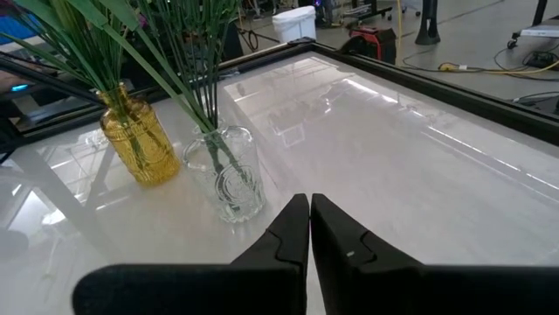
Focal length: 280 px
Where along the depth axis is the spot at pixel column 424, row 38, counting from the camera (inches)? Somewhere near 120.0 in.
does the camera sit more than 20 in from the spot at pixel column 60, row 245 No.
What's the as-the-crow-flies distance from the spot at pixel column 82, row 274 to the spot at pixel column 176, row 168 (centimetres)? About 15.8 cm.
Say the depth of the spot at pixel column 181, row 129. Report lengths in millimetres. I'd estimate 483 mm.
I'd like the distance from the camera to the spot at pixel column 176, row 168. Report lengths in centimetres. Roughly 38.4 cm from the viewpoint.
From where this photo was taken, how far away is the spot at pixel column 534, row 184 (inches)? Approximately 9.9 in.
